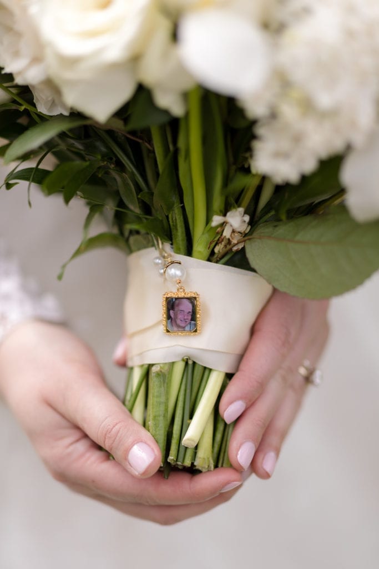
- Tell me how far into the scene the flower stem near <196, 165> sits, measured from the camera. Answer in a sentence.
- In camera coordinates, the flower stem near <196, 165> has a depth of 33.6 centimeters.
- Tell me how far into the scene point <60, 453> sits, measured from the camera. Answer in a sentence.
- In camera coordinates, point <60, 453> has a depth of 43.3 centimeters.
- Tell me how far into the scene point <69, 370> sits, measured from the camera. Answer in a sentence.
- In camera coordinates, point <69, 370> has a depth of 44.6 centimeters.
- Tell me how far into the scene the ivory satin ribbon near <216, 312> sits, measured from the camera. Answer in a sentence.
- In camera coordinates, the ivory satin ribbon near <216, 312> has a depth of 37.9 centimeters.
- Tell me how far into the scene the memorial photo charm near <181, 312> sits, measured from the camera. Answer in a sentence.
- In camera coordinates, the memorial photo charm near <181, 312> has a depth of 37.4 centimeters.
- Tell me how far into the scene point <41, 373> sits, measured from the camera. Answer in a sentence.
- In camera coordinates, point <41, 373> has a depth of 45.8 centimeters.
